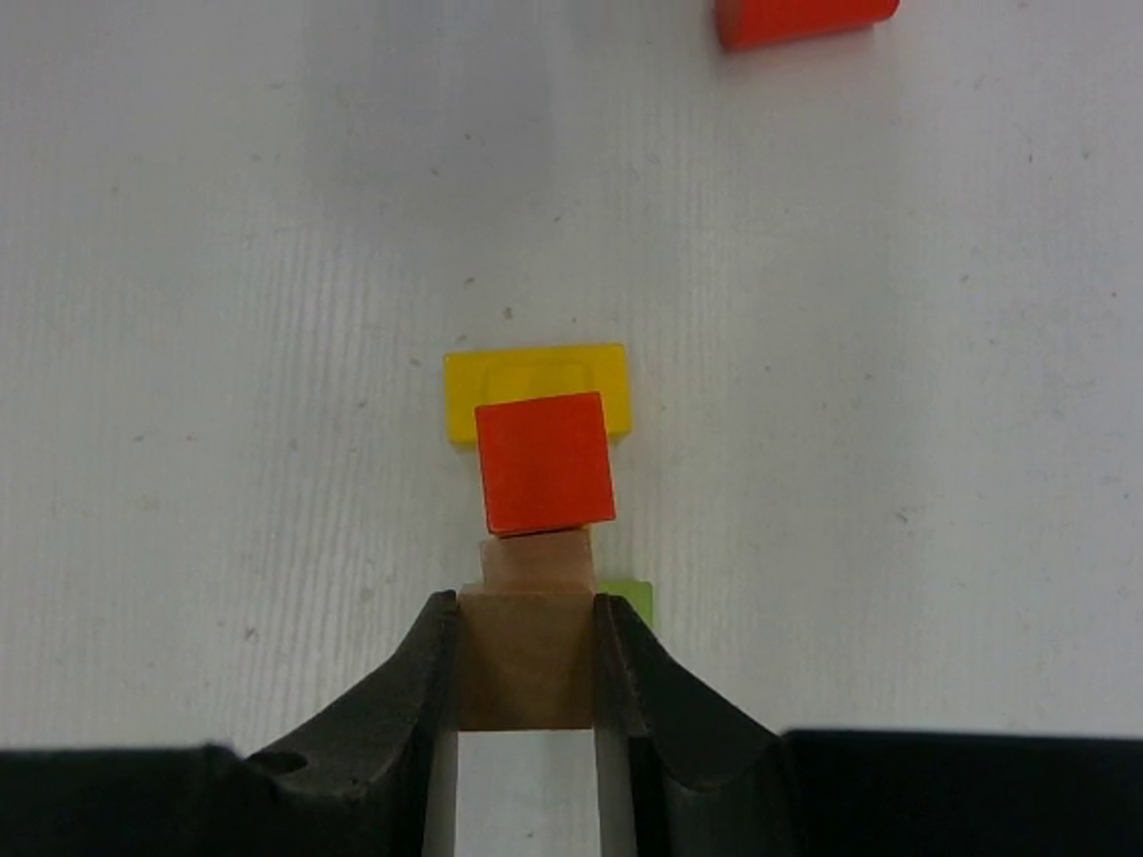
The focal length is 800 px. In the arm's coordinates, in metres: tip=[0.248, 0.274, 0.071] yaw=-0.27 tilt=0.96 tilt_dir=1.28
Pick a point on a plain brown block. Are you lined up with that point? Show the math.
Plain brown block: at (536, 556)
Going straight down, the gripper lands at: (535, 594)
Gap right in the image ≈ 0.000 m
Gap up in the image ≈ 0.007 m
Image right, in the arm's axes = (cos(yaw), sin(yaw)) = (cos(-0.27), sin(-0.27)) = (0.964, -0.267)
Image up, in the arm's axes = (-sin(yaw), cos(yaw)) = (0.267, 0.964)
Move = gap right · image right + gap up · image up = 0.000 · (0.964, -0.267) + 0.007 · (0.267, 0.964) = (0.002, 0.007) m
New position = tip + move = (0.248, 0.274) + (0.002, 0.007) = (0.250, 0.281) m
Distance to move = √(0.002² + 0.007²) = 0.007 m
Lined up (within 0.02 m)? 0.007 < 0.02, so yes
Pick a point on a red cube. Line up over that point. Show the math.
Red cube: at (544, 462)
Going straight down, the gripper lands at: (535, 594)
Gap right in the image ≈ 0.002 m
Gap up in the image ≈ 0.024 m
Image right, in the arm's axes = (cos(yaw), sin(yaw)) = (cos(-0.27), sin(-0.27)) = (0.964, -0.267)
Image up, in the arm's axes = (-sin(yaw), cos(yaw)) = (0.267, 0.964)
Move = gap right · image right + gap up · image up = 0.002 · (0.964, -0.267) + 0.024 · (0.267, 0.964) = (0.008, 0.023) m
New position = tip + move = (0.248, 0.274) + (0.008, 0.023) = (0.256, 0.297) m
Distance to move = √(0.008² + 0.023²) = 0.024 m
Lined up to begin with (within 0.02 m)? 0.024 ≥ 0.02, so no
